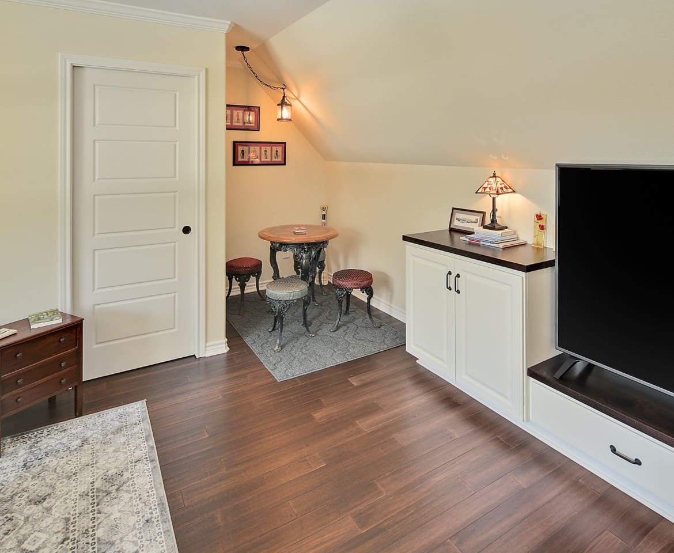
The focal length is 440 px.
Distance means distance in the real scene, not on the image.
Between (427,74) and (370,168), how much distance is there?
1.86 metres

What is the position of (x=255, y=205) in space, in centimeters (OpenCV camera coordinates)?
(-90, -79, 489)

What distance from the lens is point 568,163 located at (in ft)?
7.84

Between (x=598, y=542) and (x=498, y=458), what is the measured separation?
552 mm

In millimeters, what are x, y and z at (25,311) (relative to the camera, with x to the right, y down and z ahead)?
(-1911, 217, 2713)

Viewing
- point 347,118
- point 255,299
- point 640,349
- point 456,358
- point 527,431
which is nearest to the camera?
point 640,349

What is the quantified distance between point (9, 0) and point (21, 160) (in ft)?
2.83

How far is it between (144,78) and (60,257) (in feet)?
4.14

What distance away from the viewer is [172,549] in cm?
169

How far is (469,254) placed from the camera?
8.63 ft

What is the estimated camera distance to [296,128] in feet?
16.1

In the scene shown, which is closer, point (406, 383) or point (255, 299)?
point (406, 383)

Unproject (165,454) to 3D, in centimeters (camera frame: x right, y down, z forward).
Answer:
(-87, 91, 226)

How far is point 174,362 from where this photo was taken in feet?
10.8

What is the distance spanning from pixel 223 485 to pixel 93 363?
5.00ft

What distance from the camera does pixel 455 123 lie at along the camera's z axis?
2.86 metres

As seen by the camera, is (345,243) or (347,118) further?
(345,243)

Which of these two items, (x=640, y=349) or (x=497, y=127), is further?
(x=497, y=127)

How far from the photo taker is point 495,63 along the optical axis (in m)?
2.18

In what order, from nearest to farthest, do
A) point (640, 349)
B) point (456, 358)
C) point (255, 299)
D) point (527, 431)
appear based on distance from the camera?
point (640, 349) → point (527, 431) → point (456, 358) → point (255, 299)

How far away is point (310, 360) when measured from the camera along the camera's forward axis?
3293 millimetres

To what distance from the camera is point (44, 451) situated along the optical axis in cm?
225

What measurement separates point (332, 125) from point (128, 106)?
1.85m
